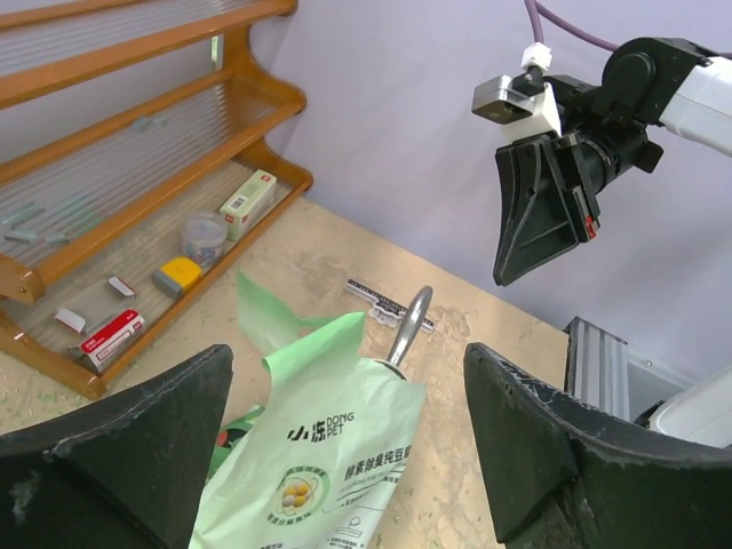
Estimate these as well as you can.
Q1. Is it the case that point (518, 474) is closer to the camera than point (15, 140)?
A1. Yes.

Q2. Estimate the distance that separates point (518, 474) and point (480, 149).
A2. 624 millimetres.

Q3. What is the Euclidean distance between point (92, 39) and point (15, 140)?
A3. 136 millimetres.

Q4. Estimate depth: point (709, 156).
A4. 559 millimetres.

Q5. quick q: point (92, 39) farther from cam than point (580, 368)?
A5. No.

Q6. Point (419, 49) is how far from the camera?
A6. 607 millimetres.

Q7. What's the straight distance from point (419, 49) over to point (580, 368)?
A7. 540 millimetres.

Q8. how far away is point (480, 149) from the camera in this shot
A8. 660 millimetres.

